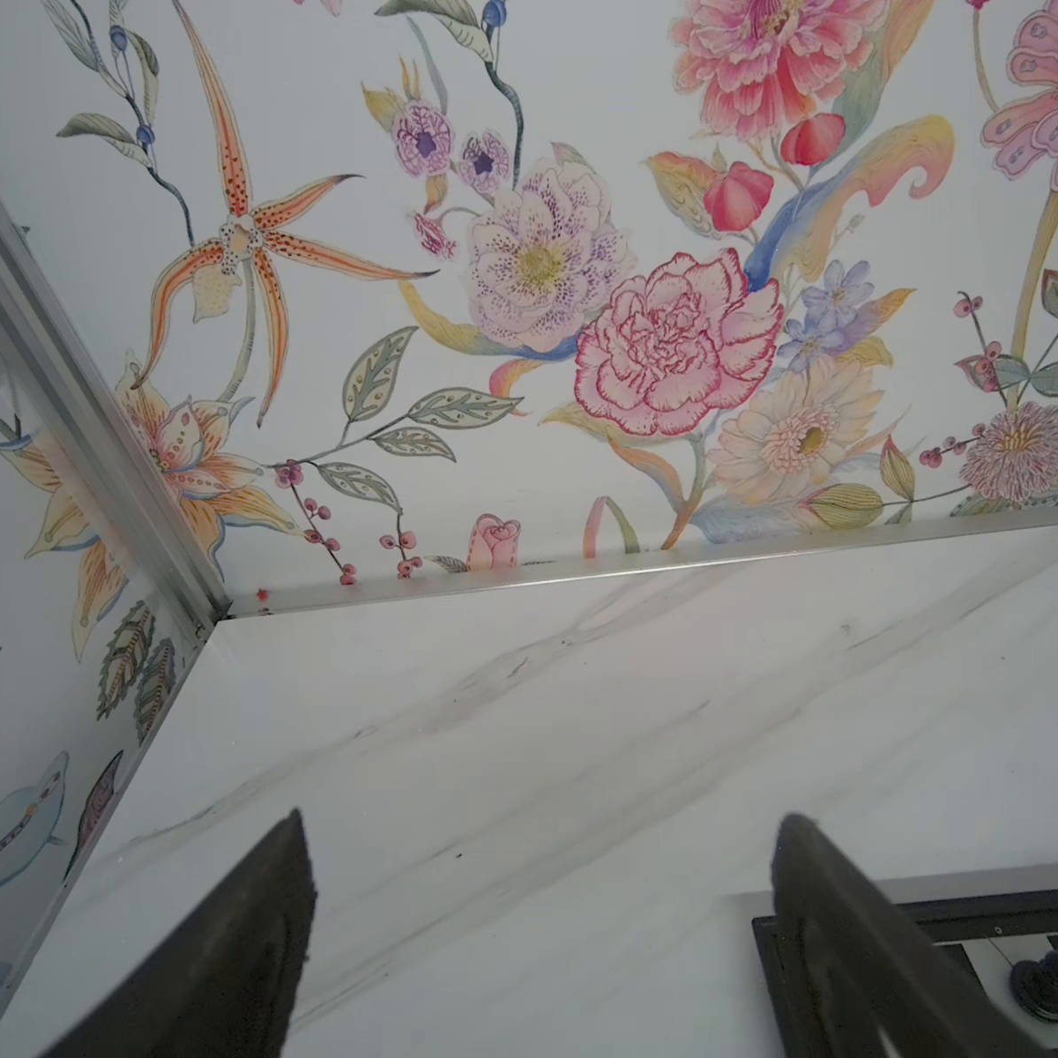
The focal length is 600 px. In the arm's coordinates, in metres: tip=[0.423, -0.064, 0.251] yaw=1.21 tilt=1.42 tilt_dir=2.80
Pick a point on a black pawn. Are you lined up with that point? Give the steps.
Black pawn: at (1042, 982)
Going straight down, the gripper lands: below the image
Gap right in the image ≈ 0.177 m
Gap up in the image ≈ 0.043 m
Image right, in the arm's axes = (cos(yaw), sin(yaw)) = (cos(1.21), sin(1.21)) = (0.353, 0.936)
Image up, in the arm's axes = (-sin(yaw), cos(yaw)) = (-0.936, 0.353)
Move = gap right × image right + gap up × image up = 0.177 × (0.353, 0.936) + 0.043 × (-0.936, 0.353) = (0.022, 0.181) m
New position = tip + move = (0.423, -0.064) + (0.022, 0.181) = (0.445, 0.117) m
Distance to move = √(0.022² + 0.181²) = 0.182 m
Lined up (within 0.02 m)? 0.182 ≥ 0.02, so no
